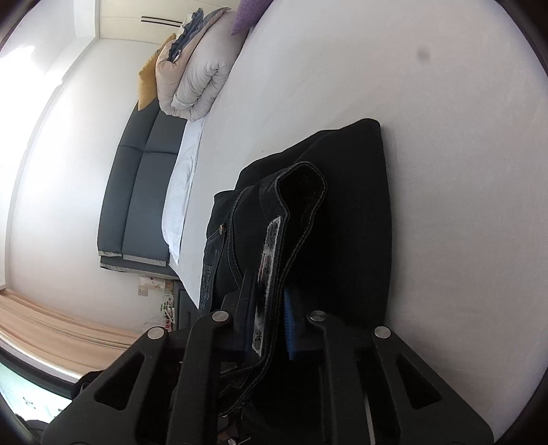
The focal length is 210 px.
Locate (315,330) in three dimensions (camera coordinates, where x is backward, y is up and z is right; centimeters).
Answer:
(-7.2, -4.0, 1.7)

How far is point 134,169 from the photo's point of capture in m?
1.512

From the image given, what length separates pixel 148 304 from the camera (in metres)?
1.527

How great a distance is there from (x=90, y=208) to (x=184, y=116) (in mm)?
1159

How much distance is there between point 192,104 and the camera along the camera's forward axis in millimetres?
1117

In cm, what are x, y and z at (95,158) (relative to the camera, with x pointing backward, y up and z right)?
(-141.3, 62.8, -165.1)

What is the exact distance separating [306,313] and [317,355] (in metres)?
0.020

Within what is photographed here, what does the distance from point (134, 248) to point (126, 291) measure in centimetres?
42.2

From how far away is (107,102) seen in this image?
1482mm

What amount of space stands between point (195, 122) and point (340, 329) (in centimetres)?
160.8

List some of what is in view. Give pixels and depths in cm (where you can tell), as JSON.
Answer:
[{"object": "white bed", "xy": [411, 85]}, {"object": "pants", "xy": [349, 212]}, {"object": "grey headboard", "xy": [137, 191], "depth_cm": 149.7}]

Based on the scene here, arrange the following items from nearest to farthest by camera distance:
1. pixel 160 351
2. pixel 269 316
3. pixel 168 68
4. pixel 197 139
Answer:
pixel 160 351
pixel 269 316
pixel 168 68
pixel 197 139

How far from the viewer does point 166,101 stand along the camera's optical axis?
1.073m

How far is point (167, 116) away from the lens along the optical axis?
1655 mm

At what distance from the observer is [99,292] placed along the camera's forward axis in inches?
51.72

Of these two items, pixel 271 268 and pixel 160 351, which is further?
pixel 271 268

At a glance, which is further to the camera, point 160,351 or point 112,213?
point 112,213

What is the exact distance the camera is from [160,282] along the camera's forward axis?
1.603 m
